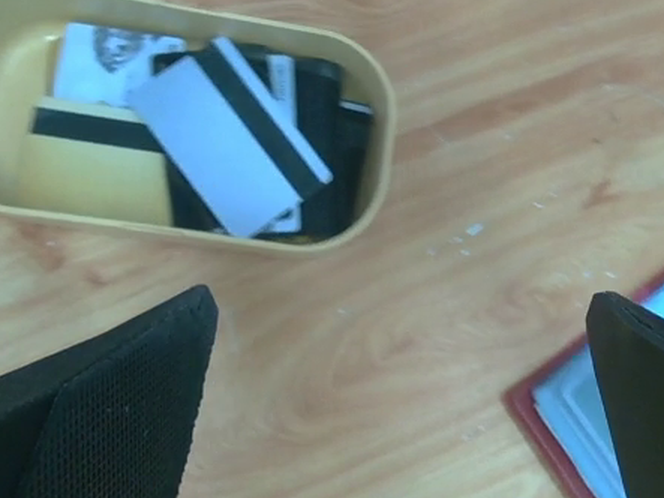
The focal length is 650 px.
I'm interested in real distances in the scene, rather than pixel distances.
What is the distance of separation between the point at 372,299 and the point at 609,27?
20.8 centimetres

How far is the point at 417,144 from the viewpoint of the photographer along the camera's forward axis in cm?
33.5

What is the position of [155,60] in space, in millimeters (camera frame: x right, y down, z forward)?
(-82, -88, 308)

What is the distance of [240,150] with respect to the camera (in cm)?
30.4

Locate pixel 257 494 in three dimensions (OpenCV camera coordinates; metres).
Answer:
(-0.034, 0.113, 0.311)

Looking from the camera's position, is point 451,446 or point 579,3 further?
point 579,3

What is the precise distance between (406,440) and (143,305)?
14.2 centimetres

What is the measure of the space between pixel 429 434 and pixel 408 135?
0.151 m

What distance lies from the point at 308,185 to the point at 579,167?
0.496ft

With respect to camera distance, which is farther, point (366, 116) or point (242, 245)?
point (366, 116)

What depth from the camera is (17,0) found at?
0.959 feet

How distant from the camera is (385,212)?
0.330 m

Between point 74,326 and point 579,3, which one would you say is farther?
point 579,3

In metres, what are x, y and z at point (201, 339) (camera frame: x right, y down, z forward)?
(-0.028, 0.019, 0.146)

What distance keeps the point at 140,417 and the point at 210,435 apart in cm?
20.8

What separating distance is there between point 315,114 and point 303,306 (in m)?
0.093

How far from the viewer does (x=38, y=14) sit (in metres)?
0.307

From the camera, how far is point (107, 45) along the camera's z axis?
0.313 metres

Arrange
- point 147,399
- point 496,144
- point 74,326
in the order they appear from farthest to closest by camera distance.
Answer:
1. point 496,144
2. point 74,326
3. point 147,399

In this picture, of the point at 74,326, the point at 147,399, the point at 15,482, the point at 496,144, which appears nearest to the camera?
the point at 15,482

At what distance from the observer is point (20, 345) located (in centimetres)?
31.0

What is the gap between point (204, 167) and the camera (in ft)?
0.992

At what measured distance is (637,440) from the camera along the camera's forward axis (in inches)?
4.50
